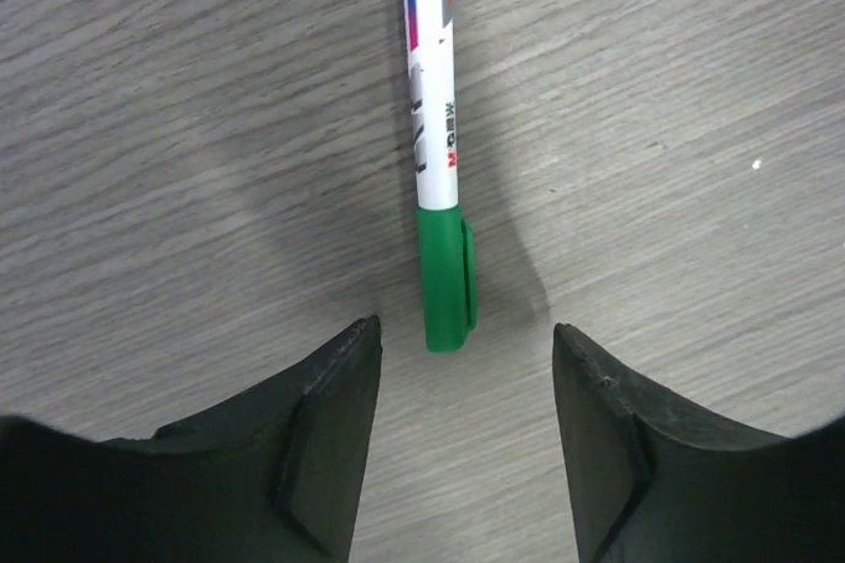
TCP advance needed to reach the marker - 2.0 centimetres
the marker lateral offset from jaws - 0.6 centimetres to the left
